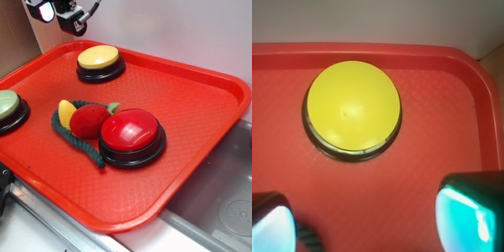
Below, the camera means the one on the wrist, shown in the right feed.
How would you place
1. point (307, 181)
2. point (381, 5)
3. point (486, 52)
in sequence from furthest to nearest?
point (486, 52)
point (307, 181)
point (381, 5)

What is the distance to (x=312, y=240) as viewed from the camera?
0.476 feet

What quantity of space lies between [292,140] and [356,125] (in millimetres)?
66

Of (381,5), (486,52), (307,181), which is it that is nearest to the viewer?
(381,5)

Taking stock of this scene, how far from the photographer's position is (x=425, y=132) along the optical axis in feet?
0.615

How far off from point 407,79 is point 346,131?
0.296 feet

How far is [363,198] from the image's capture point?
168 mm

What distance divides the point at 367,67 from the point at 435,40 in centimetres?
7.6

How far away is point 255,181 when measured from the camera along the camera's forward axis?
0.155 metres

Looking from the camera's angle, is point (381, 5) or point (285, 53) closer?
point (381, 5)

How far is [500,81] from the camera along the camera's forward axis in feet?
0.624

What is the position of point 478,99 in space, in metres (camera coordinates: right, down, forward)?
(0.103, -0.028, 0.199)

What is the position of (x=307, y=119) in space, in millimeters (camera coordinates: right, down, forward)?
(-55, -6, 147)

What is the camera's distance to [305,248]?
150 millimetres

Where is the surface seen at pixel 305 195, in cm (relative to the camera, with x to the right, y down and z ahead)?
(-6.2, 5.9, 16.0)

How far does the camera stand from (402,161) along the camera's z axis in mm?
179

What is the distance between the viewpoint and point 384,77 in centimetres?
15.3

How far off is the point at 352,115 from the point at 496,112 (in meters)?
0.142

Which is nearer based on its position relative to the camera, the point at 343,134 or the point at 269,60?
the point at 343,134

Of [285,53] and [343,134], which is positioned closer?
[343,134]

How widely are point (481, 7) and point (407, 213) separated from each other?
176 millimetres

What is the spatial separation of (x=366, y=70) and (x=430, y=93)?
0.075 meters

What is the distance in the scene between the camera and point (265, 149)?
0.161 m
